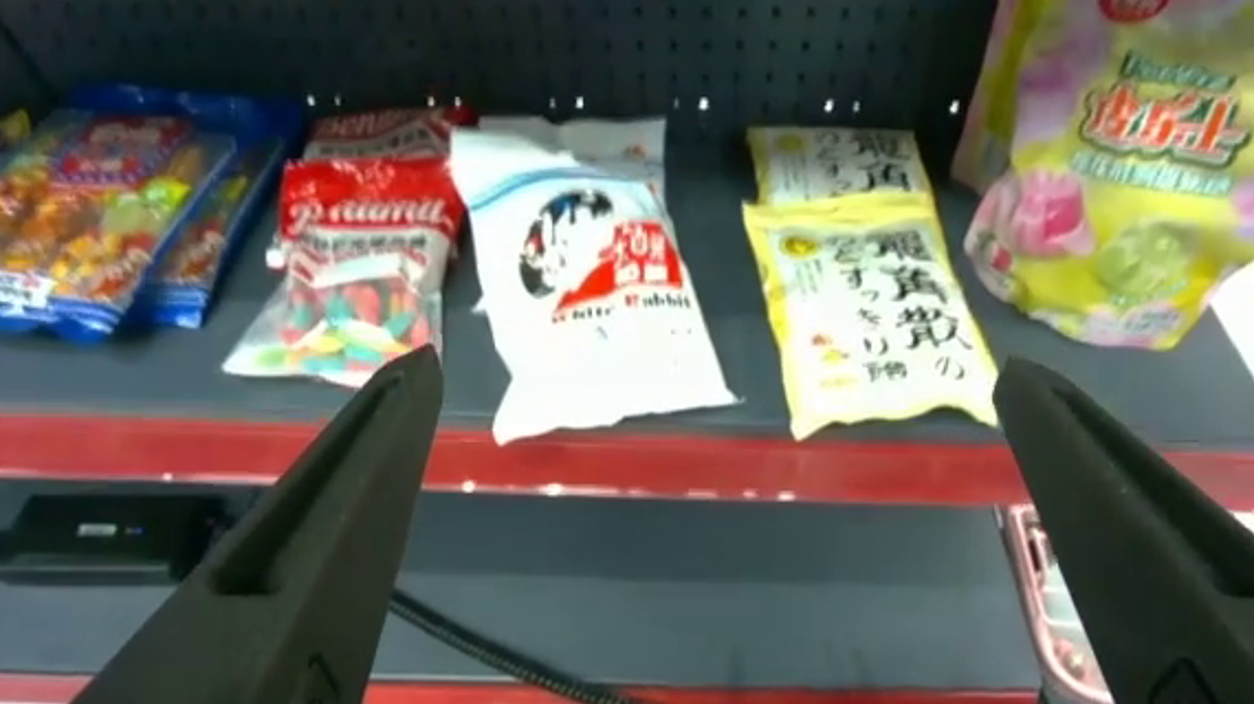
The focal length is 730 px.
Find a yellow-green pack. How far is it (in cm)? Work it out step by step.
Pixel: (883, 353)
Edge pixels: (771, 323), (966, 306)
Size in pixels = √((966 − 771)² + (323 − 306)²) = 196 px
True size ≈ 10.3 cm
Depth = focal length × true size ÷ size in pixels = 730 × 10.3 ÷ 196 = 38.4 cm
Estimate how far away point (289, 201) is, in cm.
40.2
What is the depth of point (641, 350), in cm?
33.7
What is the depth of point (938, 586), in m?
0.62
